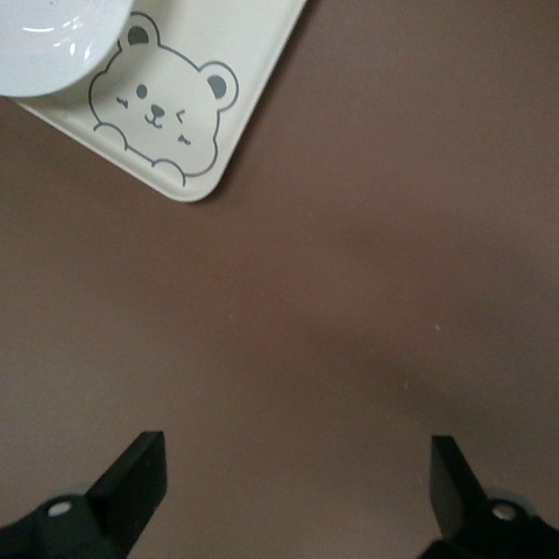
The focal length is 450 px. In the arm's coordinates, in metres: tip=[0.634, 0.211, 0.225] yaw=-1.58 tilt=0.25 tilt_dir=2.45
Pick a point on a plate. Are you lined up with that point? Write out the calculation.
Plate: at (27, 47)
Where the gripper would land: (357, 271)
Error right in the picture ≈ -0.263 m
Error up in the picture ≈ 0.180 m
Picture right, in the arm's axes = (cos(yaw), sin(yaw)) = (cos(-1.58), sin(-1.58)) = (-0.009, -1.000)
Picture up, in the arm's axes = (-sin(yaw), cos(yaw)) = (1.000, -0.009)
Move = error right × picture right + error up × picture up = -0.263 × (-0.009, -1.000) + 0.180 × (1.000, -0.009) = (0.182, 0.261) m
Target = tip + move = (0.634, 0.211) + (0.182, 0.261) = (0.816, 0.472) m
Length of the move = √(0.182² + 0.261²) = 0.318 m
Lined up (within 0.02 m)? 0.318 ≥ 0.02, so no
